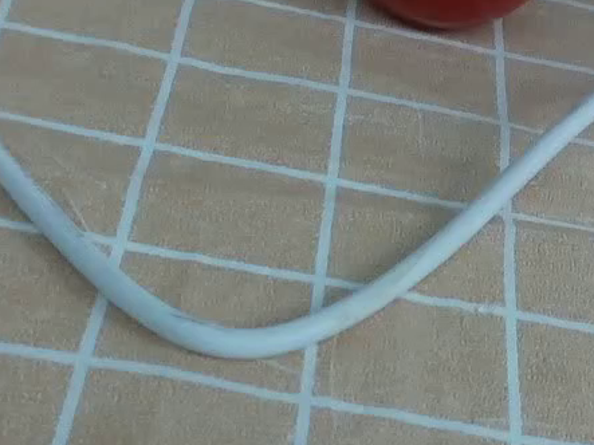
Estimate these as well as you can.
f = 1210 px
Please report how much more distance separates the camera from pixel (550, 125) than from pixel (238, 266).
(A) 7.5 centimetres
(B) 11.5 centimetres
(A)
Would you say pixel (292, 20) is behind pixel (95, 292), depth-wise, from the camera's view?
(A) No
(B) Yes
(B)
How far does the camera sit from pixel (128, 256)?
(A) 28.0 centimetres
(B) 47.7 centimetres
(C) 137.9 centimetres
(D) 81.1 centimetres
(A)
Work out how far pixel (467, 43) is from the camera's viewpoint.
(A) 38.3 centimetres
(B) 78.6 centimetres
(A)
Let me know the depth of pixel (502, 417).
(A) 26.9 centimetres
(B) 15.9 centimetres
(A)
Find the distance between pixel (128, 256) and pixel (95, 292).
1.4 centimetres
